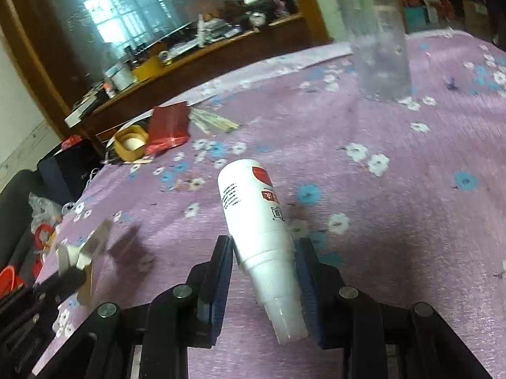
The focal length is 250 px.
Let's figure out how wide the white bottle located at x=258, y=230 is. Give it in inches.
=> 1.1 in
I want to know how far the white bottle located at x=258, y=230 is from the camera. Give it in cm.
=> 11.5 cm
